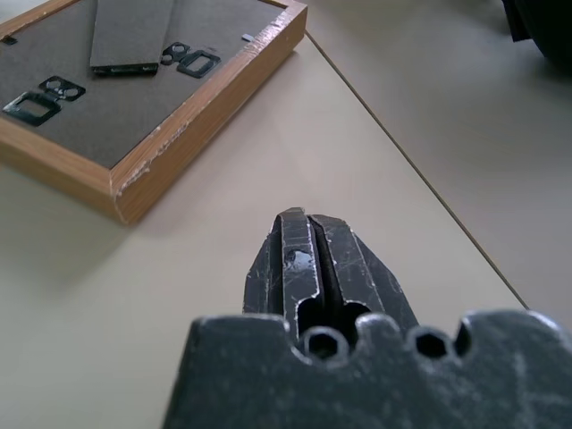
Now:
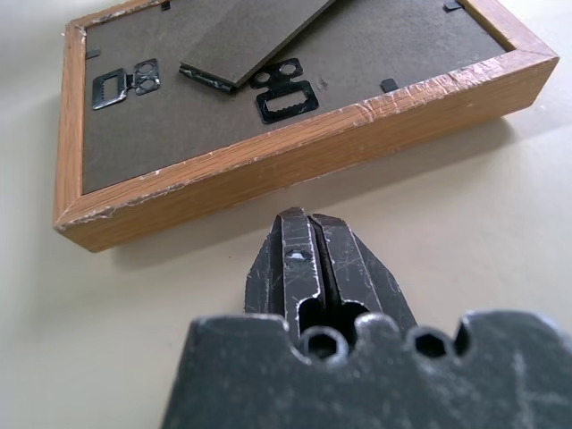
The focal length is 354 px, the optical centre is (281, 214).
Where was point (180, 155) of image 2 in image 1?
moved
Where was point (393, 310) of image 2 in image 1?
on the gripper
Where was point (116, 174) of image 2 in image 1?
moved
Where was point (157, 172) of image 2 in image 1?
moved
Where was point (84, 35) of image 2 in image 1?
out of view
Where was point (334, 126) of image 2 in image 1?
moved
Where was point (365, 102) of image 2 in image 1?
moved
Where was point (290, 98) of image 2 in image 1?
moved
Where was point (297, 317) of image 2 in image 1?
on the gripper
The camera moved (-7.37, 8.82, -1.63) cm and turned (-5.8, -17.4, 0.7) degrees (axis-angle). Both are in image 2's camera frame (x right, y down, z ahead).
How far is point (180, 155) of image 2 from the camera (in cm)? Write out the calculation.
Same point in image 1: it moved, so can't triangulate
Depth: about 11.6 cm
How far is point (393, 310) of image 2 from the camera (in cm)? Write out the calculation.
Same point in image 1: it moves with the camera, so can't triangulate
Depth: about 6.3 cm
